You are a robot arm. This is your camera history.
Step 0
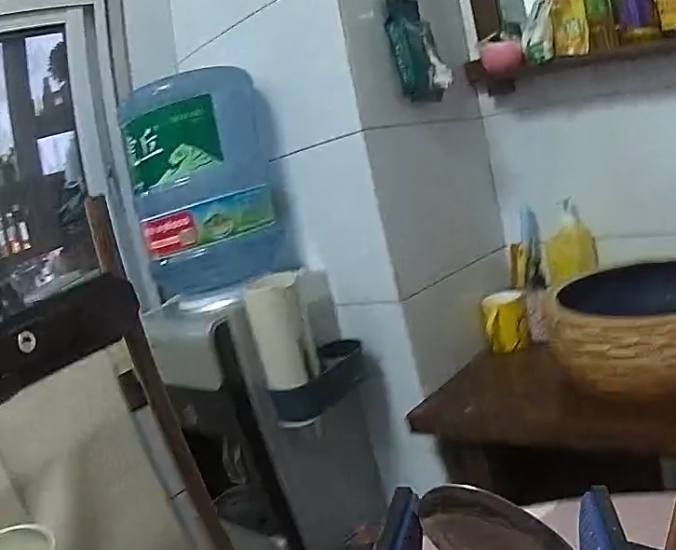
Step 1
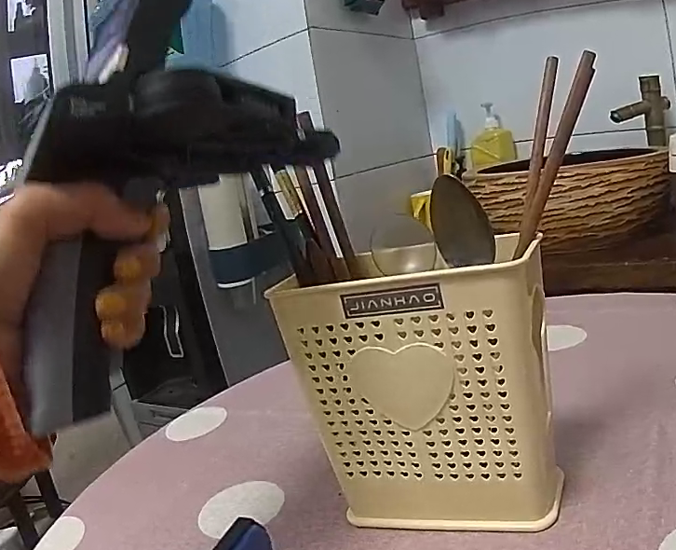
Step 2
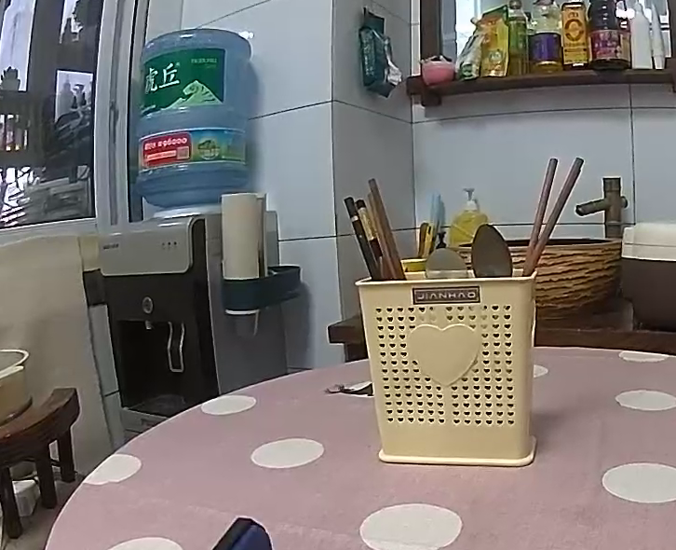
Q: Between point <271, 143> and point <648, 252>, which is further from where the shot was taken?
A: Point <271, 143>
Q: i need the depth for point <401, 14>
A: About 1484 mm
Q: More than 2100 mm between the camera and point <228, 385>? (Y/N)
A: N
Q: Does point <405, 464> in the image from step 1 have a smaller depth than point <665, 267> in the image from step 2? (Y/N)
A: Y
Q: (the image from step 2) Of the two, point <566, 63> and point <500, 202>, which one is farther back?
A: Point <500, 202>
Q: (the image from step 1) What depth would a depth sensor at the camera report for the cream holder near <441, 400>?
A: About 280 mm
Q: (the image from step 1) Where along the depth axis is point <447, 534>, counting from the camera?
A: About 303 mm
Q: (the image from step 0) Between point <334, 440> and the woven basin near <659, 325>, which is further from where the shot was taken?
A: Point <334, 440>
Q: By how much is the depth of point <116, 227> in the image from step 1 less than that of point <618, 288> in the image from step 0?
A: 728 mm
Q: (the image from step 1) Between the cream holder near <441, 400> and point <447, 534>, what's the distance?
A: About 90 mm
